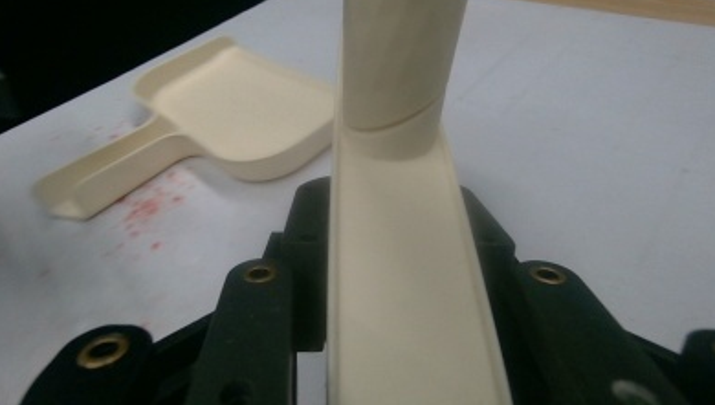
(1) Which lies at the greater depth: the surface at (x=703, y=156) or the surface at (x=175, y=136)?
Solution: The surface at (x=175, y=136).
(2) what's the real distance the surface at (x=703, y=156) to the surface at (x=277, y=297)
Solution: Approx. 22.0 cm.
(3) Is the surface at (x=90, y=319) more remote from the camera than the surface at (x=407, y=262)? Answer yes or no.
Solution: Yes.
